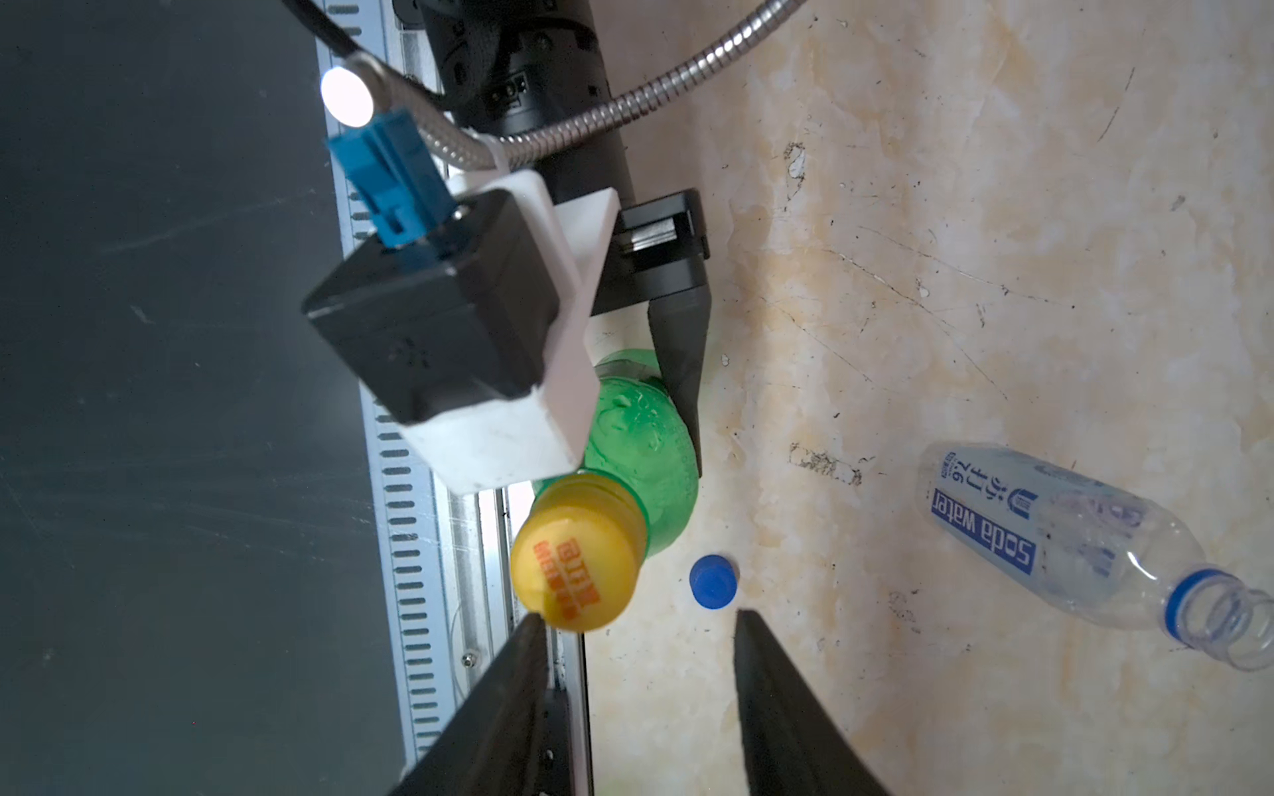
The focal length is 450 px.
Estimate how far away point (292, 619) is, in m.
0.313
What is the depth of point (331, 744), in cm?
32.8
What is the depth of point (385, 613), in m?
0.317
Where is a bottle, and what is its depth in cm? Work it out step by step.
Location: (1081, 540)
Endpoints: (1077, 615), (1124, 492)
Apparent size = √((1124 − 1077)² + (615 − 492)²) = 132 px
Physical size ≈ 6.0 cm
Distance = focal length × physical size ÷ apparent size = 450 × 6.0 ÷ 132 = 20.5 cm
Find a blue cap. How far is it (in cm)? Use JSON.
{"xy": [714, 582], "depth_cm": 31.3}
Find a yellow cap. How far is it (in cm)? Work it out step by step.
Location: (577, 556)
Endpoints: (524, 524), (636, 580)
Apparent size = √((636 − 524)² + (580 − 524)²) = 125 px
Physical size ≈ 2.8 cm
Distance = focal length × physical size ÷ apparent size = 450 × 2.8 ÷ 125 = 10.1 cm
